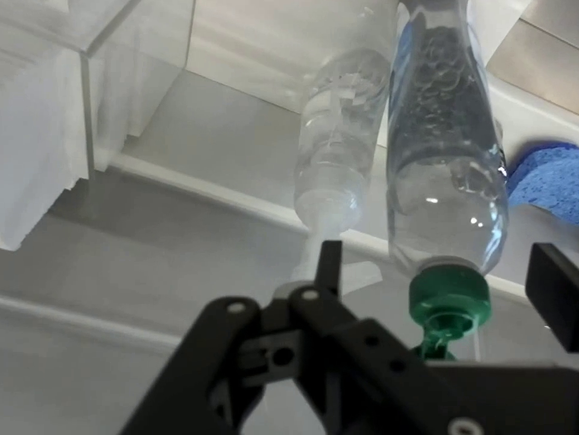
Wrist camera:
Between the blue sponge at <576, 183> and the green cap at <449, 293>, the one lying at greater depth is the blue sponge.
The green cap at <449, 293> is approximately 3.0 cm in width.
